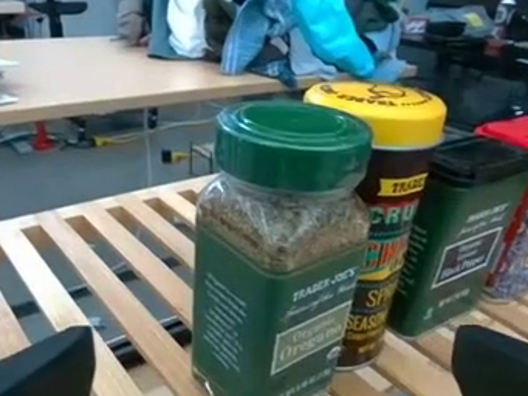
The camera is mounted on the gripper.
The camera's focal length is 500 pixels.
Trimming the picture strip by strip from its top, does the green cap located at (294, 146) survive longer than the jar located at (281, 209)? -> No.
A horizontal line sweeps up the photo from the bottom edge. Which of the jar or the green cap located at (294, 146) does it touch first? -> The jar.
